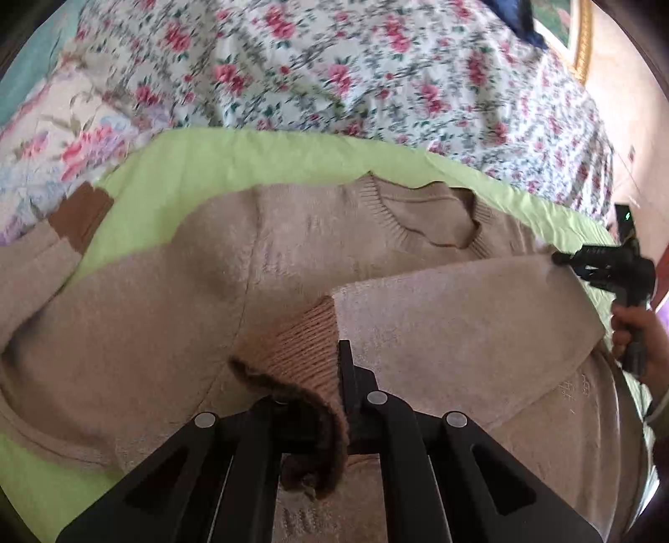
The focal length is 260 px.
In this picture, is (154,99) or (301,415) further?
(154,99)

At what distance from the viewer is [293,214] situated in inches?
6.97

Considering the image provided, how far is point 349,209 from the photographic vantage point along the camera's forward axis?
8.21 inches

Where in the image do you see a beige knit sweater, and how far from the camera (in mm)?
[167, 317], 132 mm

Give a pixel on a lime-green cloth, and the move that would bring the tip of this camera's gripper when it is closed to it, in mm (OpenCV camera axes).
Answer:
[259,158], offset (-74, -166, 121)

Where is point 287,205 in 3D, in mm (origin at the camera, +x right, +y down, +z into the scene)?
(-29, -53, 178)

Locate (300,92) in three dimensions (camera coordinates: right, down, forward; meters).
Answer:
(-0.037, -0.245, 0.272)

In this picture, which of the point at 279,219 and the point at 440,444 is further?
the point at 279,219

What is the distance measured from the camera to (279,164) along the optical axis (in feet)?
0.83

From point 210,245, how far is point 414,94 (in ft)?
1.13

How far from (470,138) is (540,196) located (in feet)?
0.89

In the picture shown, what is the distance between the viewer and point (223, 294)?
0.14 meters

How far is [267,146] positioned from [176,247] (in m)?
0.18

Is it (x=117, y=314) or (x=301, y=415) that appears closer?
(x=301, y=415)

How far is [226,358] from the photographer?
0.397 ft

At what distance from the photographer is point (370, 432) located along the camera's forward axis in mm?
71

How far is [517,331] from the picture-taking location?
165 millimetres

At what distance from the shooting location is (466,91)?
27.7 cm

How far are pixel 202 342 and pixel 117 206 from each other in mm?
175

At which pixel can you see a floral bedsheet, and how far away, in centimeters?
(376,75), 26.3 centimeters
